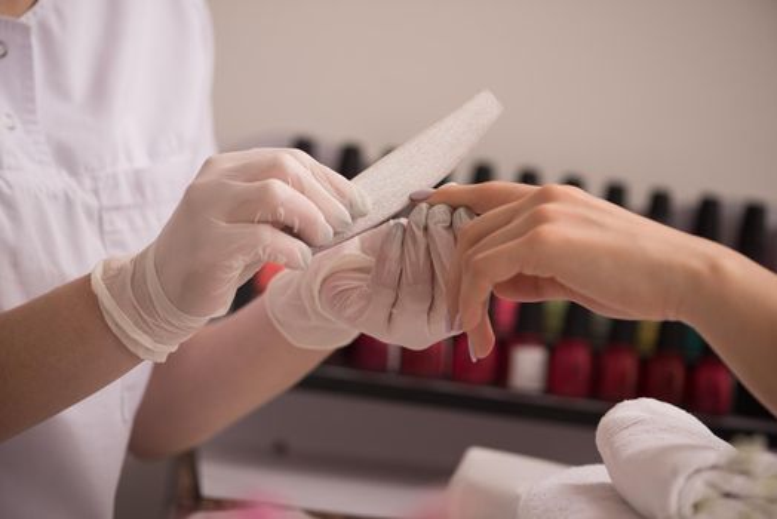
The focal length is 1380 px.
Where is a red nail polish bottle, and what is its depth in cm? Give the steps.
Pixel: (573, 356)
Edges: (567, 395), (579, 306)
Size in the image = √((579 - 567)² + (395 - 306)²) = 90 px
Real size ≈ 7.7 cm
Depth = focal length × real size / size in the image = 1380 × 7.7 / 90 = 118.1 cm
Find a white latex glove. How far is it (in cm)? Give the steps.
Pixel: (223, 243)
Edges: (110, 324), (329, 169)
Size in the image = √((329 - 110)² + (324 - 169)²) = 268 px
Real size ≈ 13.8 cm
Depth = focal length × real size / size in the image = 1380 × 13.8 / 268 = 71.1 cm
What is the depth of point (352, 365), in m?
1.199
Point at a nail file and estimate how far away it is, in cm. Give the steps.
Pixel: (421, 162)
Edges: (316, 251), (496, 98)
Size in the image = √((496 - 316)² + (251 - 98)²) = 236 px
Real size ≈ 12.8 cm
Depth = focal length × real size / size in the image = 1380 × 12.8 / 236 = 74.8 cm
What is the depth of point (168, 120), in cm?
92.8
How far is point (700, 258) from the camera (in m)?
0.655
